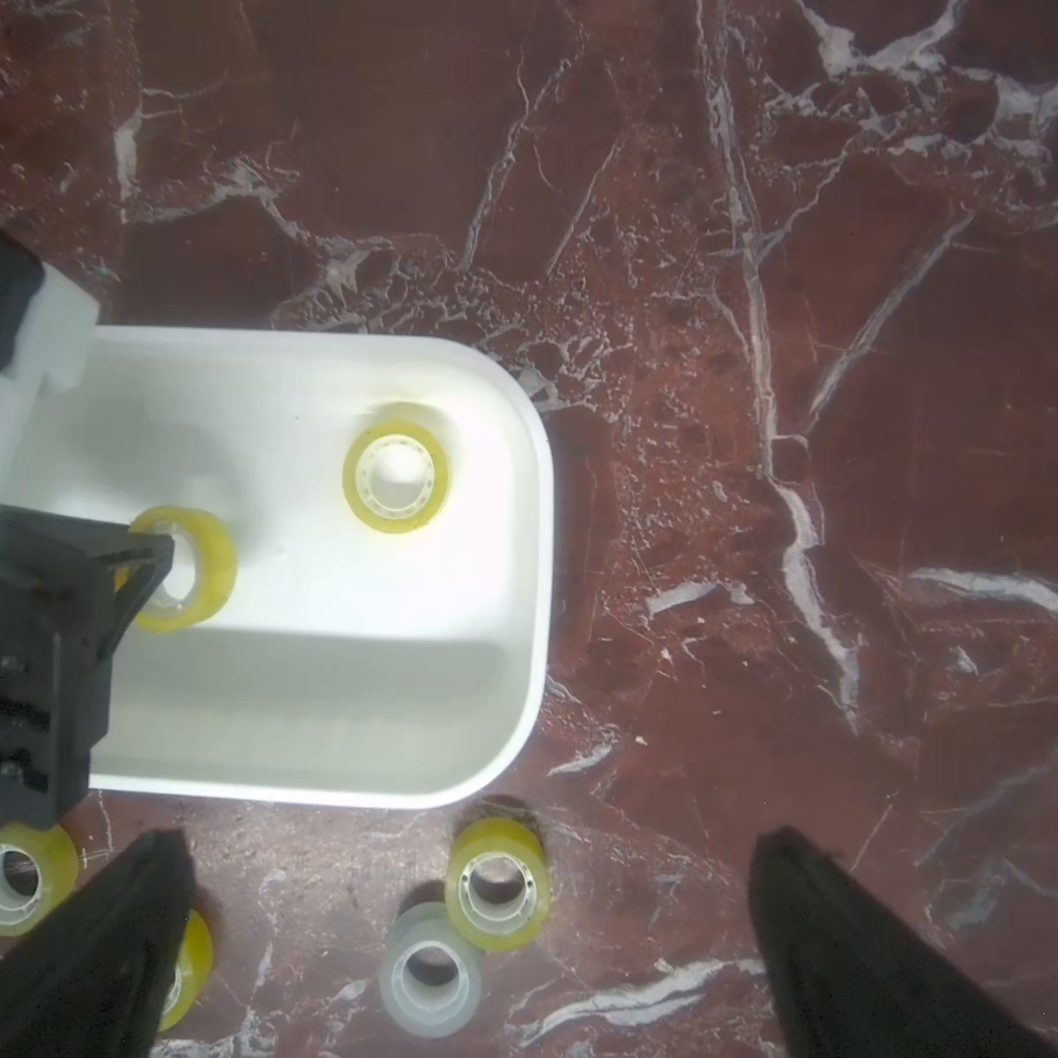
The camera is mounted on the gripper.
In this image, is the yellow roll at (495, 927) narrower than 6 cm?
Yes

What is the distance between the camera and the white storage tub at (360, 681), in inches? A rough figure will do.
11 in

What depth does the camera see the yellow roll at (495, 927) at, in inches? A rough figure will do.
11 in

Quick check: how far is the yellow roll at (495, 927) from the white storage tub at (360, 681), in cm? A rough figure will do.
12 cm

